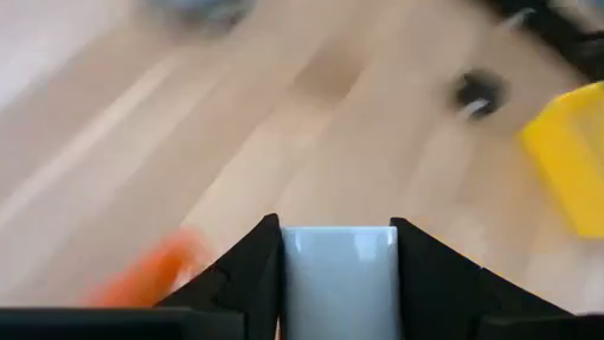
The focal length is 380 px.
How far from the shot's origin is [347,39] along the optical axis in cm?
40.1

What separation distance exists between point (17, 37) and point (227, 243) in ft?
0.716

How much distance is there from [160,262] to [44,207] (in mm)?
94

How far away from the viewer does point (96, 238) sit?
9.74 inches

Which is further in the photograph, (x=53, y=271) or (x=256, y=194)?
(x=256, y=194)

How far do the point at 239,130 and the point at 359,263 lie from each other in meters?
0.242

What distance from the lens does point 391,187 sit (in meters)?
0.349

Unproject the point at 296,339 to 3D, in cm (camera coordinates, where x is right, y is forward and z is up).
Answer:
(-0.1, 8.6, -3.8)

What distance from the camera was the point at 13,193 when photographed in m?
0.239

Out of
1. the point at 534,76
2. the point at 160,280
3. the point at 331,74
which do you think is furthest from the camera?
the point at 534,76

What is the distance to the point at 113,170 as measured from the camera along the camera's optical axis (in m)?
0.267

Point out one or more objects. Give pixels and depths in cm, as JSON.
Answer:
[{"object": "pale blue block", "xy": [340, 288], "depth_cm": 8.7}]

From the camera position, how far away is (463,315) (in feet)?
0.208

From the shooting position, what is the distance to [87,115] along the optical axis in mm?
275

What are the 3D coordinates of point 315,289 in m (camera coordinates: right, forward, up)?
(0.003, 0.087, -0.027)

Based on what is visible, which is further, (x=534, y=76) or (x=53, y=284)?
(x=534, y=76)

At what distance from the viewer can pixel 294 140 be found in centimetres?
33.0

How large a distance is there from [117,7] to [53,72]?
0.266 feet
